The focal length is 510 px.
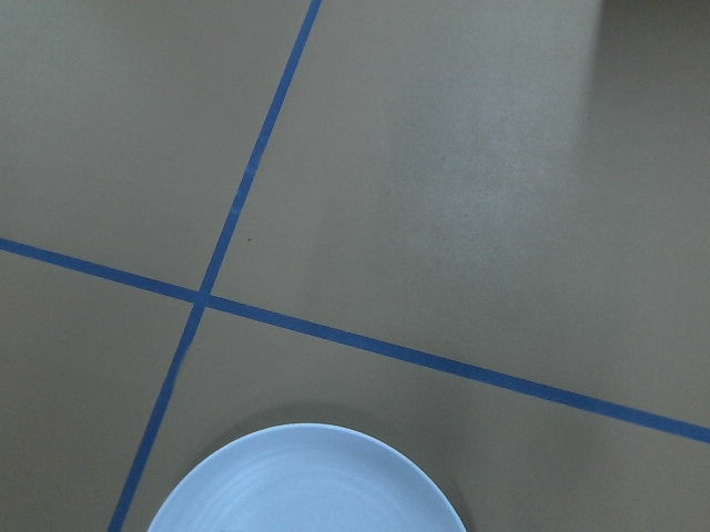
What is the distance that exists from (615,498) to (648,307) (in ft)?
0.45

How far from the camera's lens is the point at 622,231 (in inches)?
15.59

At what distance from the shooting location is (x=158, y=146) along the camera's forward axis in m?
0.45

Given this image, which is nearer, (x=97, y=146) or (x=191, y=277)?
(x=191, y=277)

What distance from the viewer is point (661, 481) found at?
0.34 meters

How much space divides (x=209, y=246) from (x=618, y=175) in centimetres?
33.5

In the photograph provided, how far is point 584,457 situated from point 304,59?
396 millimetres

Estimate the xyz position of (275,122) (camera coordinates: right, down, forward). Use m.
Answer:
(-0.071, -0.124, 0.450)

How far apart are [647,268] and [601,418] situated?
4.65 inches

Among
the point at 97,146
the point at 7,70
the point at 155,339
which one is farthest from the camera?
the point at 7,70

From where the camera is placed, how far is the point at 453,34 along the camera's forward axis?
460 mm

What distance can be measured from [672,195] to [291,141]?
12.25 inches

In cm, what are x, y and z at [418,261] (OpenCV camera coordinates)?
(4.9, -0.3, 40.3)

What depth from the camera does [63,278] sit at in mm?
423

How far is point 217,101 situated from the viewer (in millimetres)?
460

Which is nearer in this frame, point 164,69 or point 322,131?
point 322,131

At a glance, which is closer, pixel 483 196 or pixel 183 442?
pixel 183 442

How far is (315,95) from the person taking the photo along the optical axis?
0.45 m

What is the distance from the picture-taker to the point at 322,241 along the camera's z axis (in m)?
0.41

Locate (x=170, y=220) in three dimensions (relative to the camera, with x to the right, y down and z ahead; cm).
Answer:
(-15.6, -3.7, 43.0)

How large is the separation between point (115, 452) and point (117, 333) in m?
0.09

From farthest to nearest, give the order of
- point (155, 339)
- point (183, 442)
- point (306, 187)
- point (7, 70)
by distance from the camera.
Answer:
point (7, 70), point (306, 187), point (155, 339), point (183, 442)

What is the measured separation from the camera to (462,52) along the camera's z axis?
454mm
